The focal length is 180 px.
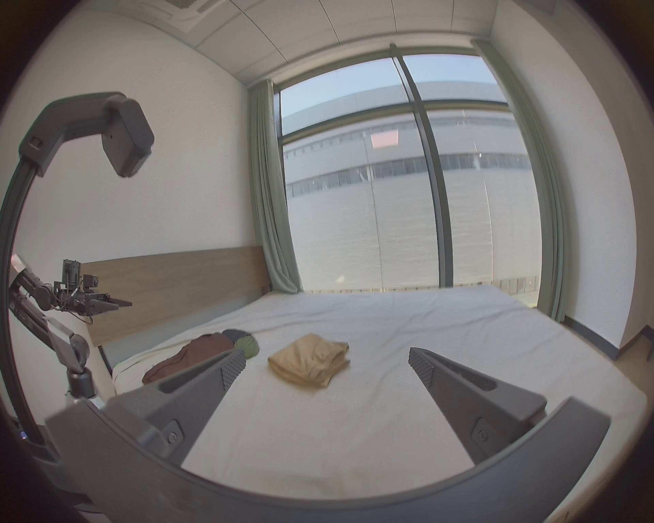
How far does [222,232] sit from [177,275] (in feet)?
1.745

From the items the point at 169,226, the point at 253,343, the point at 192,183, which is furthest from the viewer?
the point at 192,183

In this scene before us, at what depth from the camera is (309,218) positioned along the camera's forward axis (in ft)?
5.500

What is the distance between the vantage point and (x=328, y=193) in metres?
1.605

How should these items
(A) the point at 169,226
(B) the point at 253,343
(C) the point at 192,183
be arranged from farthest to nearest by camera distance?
(C) the point at 192,183 → (A) the point at 169,226 → (B) the point at 253,343

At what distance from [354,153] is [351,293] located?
1276mm

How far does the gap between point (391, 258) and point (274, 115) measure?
1939mm

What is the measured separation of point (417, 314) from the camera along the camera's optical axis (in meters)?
0.858

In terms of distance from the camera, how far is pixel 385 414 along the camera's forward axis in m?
0.333

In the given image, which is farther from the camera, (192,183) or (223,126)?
(223,126)

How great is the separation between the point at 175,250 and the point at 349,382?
1.217m

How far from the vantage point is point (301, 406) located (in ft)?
1.289

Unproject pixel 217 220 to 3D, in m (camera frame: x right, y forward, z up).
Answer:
(-0.870, 1.267, 0.334)

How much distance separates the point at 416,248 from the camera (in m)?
1.416

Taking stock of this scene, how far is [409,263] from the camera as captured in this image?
1449 mm

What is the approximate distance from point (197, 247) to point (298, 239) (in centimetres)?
91.8

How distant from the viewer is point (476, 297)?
91.5 centimetres

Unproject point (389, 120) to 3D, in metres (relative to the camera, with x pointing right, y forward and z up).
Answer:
(0.597, 1.339, 1.339)

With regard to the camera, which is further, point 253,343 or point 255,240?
point 255,240

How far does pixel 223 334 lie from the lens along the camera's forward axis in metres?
0.736

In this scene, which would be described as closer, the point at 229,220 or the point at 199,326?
the point at 199,326

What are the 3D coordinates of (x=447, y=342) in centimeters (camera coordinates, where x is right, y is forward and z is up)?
(47.2, 56.7, -30.8)

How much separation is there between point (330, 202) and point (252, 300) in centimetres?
114.7
